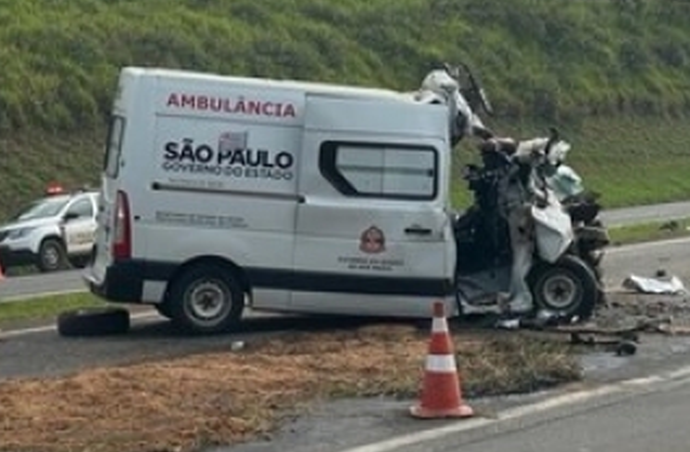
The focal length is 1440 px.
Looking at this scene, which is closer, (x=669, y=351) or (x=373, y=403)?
(x=373, y=403)

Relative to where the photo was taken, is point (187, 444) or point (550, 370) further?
point (550, 370)

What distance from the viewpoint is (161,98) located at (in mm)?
13779

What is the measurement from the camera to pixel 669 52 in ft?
178

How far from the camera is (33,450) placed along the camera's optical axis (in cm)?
874

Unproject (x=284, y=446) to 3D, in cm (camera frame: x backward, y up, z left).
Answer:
(-891, -135, 37)

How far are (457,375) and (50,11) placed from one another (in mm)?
29003

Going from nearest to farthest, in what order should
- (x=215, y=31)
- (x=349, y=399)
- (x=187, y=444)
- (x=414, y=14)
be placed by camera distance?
(x=187, y=444)
(x=349, y=399)
(x=215, y=31)
(x=414, y=14)

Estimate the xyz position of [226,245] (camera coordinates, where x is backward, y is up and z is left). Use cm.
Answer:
(-1391, -19, 115)

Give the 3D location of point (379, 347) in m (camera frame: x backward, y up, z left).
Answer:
(-12.88, -1.08, -0.31)

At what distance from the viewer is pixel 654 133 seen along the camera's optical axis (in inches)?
1922

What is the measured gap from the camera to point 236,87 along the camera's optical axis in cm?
1390

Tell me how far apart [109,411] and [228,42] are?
30.5m

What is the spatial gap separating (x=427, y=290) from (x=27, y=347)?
385cm

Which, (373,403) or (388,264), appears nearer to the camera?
(373,403)

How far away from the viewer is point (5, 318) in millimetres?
15527

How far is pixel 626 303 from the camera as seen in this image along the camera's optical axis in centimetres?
1591

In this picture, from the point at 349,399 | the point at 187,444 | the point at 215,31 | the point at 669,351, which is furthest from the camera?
the point at 215,31

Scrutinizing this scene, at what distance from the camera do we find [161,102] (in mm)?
13773

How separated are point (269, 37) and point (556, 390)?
3112 cm

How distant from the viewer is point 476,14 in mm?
49376

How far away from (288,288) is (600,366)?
3.39 metres

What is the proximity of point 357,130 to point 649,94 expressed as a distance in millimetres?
38122
